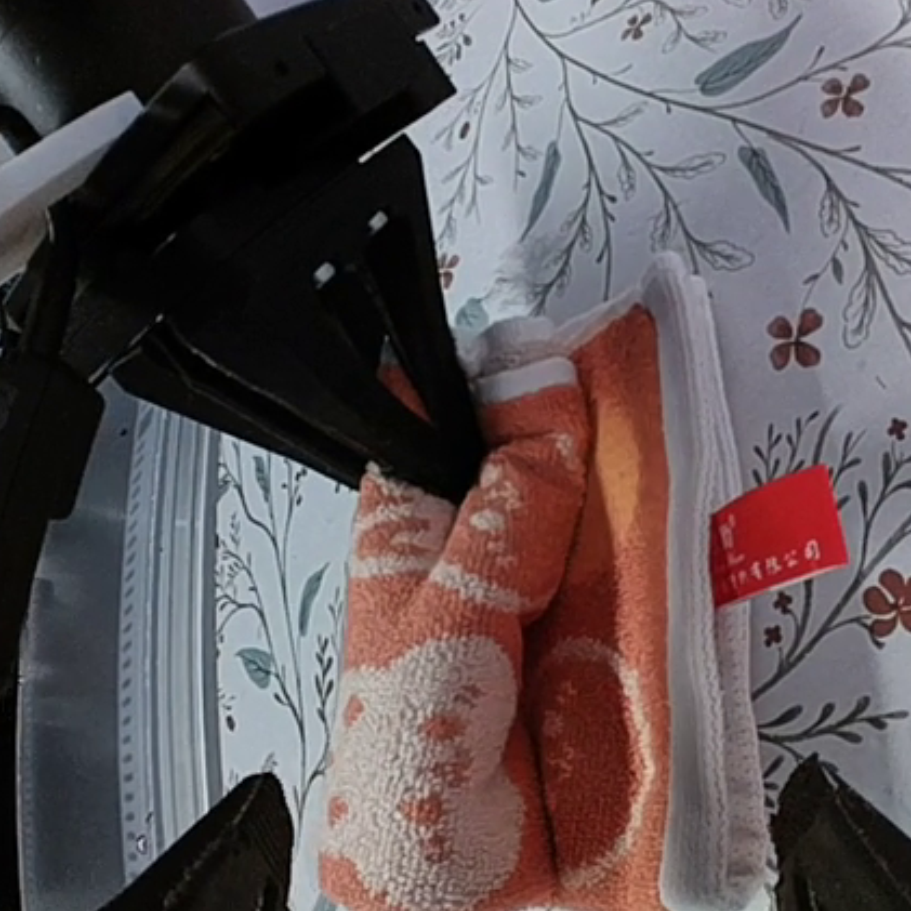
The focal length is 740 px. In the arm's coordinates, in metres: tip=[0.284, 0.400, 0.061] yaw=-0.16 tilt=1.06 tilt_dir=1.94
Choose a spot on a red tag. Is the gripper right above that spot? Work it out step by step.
Red tag: at (777, 535)
Going straight down, the gripper lands at: (652, 793)
Offset right in the picture ≈ 0.027 m
Offset up in the picture ≈ 0.040 m
Picture right, in the arm's axes = (cos(yaw), sin(yaw)) = (cos(-0.16), sin(-0.16)) = (0.987, -0.159)
Picture up, in the arm's axes = (-sin(yaw), cos(yaw)) = (0.159, 0.987)
Move = offset right · picture right + offset up · picture up = 0.027 · (0.987, -0.159) + 0.040 · (0.159, 0.987) = (0.033, 0.035) m
New position = tip + move = (0.284, 0.400) + (0.033, 0.035) = (0.317, 0.435) m
Length of the move = √(0.033² + 0.035²) = 0.048 m
Lined up (within 0.02 m)? 0.048 ≥ 0.02, so no
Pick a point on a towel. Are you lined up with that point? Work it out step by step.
Towel: at (548, 732)
Going straight down, the gripper lands at: (652, 793)
Offset right in the picture ≈ -0.025 m
Offset up in the picture ≈ 0.012 m
Picture right, in the arm's axes = (cos(yaw), sin(yaw)) = (cos(-0.16), sin(-0.16)) = (0.987, -0.159)
Picture up, in the arm's axes = (-sin(yaw), cos(yaw)) = (0.159, 0.987)
Move = offset right · picture right + offset up · picture up = -0.025 · (0.987, -0.159) + 0.012 · (0.159, 0.987) = (-0.023, 0.016) m
New position = tip + move = (0.284, 0.400) + (-0.023, 0.016) = (0.261, 0.416) m
Length of the move = √((-0.023)² + 0.016²) = 0.028 m
Lined up (within 0.02 m)? 0.028 ≥ 0.02, so no
